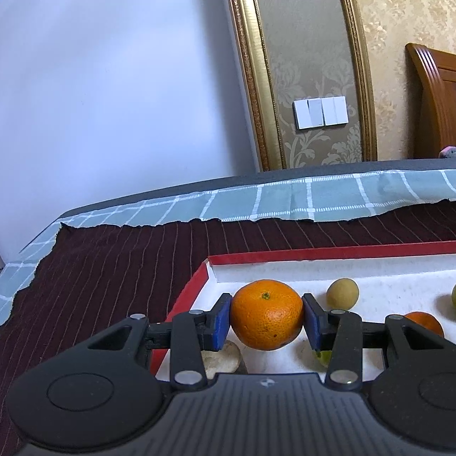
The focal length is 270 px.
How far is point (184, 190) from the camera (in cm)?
57.8
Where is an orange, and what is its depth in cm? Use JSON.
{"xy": [266, 310], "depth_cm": 12.8}
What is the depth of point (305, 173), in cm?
51.9
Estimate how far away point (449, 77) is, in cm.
71.6
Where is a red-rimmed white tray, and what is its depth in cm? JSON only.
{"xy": [404, 279], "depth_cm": 23.4}
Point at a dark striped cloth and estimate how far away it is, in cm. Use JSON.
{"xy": [102, 274], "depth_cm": 32.9}
